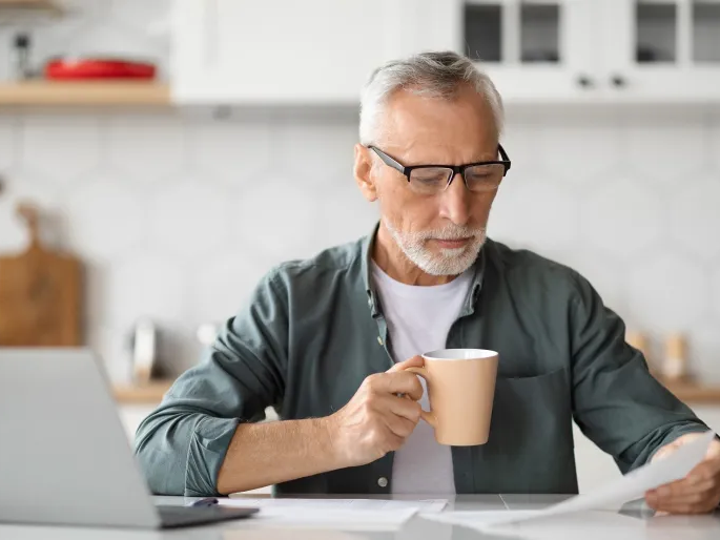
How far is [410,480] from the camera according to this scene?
144 centimetres

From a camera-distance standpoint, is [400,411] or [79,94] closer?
[400,411]

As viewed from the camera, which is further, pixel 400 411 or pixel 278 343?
pixel 278 343

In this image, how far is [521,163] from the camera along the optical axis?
9.32 ft

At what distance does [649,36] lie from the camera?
252 centimetres

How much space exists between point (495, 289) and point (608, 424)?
11.5 inches

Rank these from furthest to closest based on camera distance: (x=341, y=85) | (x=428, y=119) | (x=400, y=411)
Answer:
(x=341, y=85) → (x=428, y=119) → (x=400, y=411)

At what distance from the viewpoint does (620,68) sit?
8.20 feet

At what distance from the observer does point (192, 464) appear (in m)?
1.27

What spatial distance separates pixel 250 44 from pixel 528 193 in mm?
939

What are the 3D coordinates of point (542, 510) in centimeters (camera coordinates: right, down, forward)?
(21, 28, 108)

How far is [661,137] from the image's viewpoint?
2.82 metres

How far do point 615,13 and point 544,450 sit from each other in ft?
4.78

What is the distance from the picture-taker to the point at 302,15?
2.52 meters

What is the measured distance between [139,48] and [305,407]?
5.70 ft

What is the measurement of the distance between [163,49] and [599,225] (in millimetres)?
1431

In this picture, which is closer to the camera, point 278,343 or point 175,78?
point 278,343

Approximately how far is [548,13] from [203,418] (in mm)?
1676

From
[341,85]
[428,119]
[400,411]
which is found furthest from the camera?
[341,85]

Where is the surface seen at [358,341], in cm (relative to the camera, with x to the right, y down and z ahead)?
(0, 12, 155)

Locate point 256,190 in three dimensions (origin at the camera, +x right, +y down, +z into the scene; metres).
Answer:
(-0.32, -0.24, 2.90)

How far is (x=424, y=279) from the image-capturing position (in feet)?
5.31

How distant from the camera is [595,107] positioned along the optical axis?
262cm
